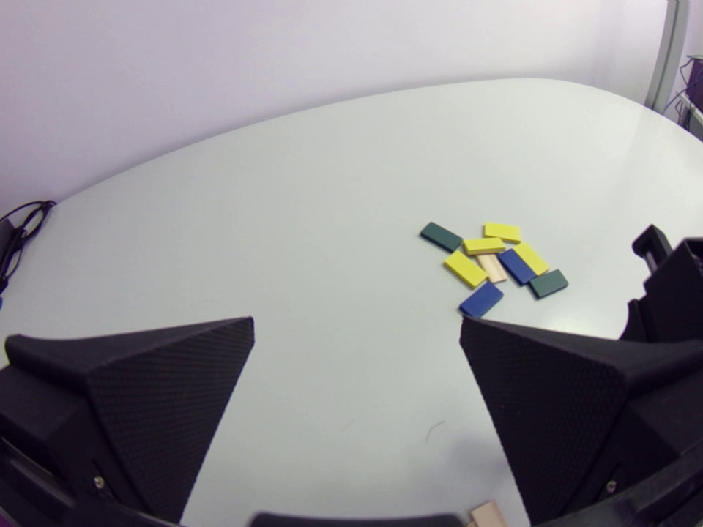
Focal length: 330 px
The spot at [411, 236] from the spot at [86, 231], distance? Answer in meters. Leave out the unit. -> 0.503
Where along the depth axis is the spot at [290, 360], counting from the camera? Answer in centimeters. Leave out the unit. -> 27.3
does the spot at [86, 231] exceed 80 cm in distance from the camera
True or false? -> False
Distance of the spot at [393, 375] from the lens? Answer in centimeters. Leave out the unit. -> 25.8
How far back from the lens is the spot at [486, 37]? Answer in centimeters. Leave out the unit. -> 56.6
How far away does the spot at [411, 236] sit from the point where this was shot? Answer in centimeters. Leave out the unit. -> 34.8
